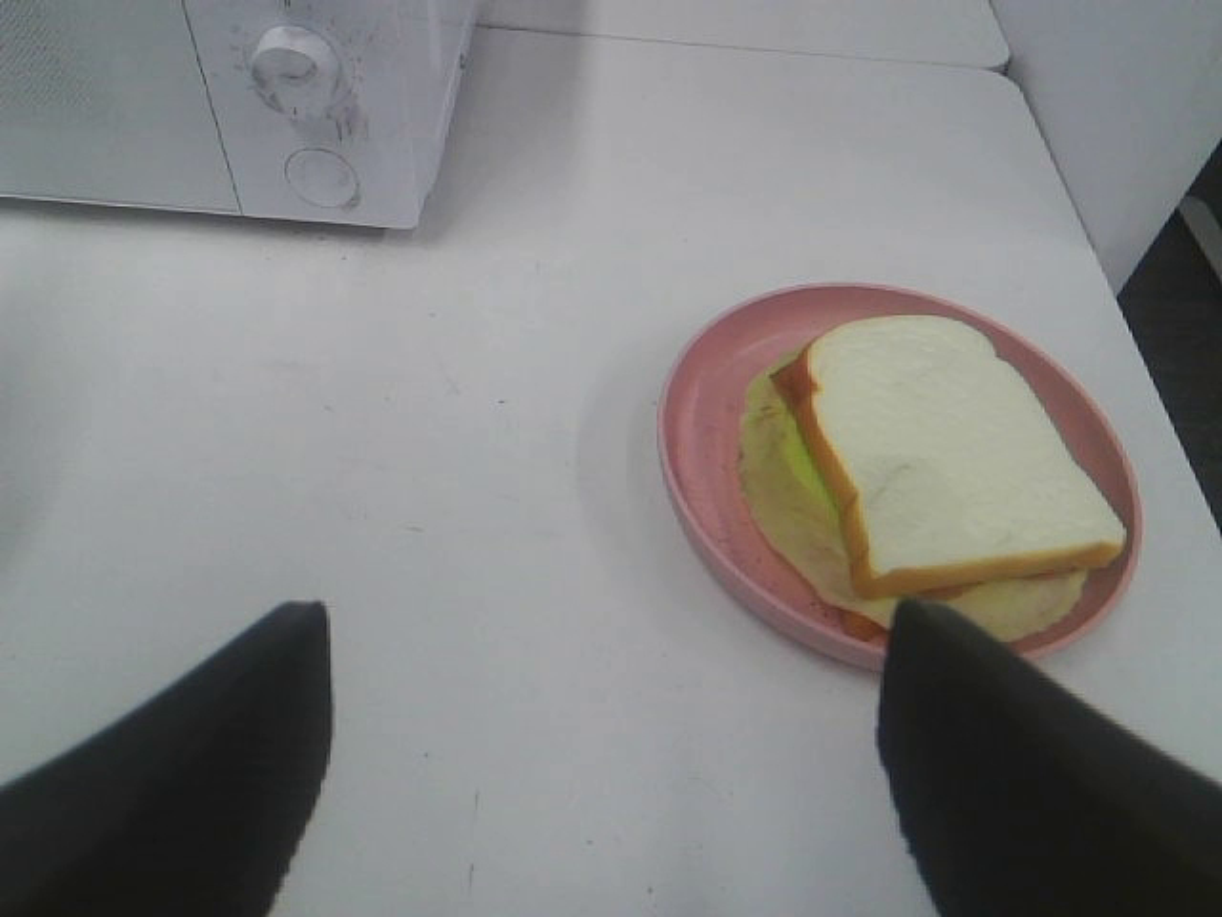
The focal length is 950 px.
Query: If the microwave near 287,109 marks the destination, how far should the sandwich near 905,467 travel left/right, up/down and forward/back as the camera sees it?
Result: left 267mm / up 161mm / forward 52mm
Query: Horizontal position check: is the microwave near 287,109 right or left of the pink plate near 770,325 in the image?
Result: left
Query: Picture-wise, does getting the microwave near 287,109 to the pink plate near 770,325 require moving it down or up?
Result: down
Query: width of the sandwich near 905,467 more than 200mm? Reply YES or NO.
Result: NO
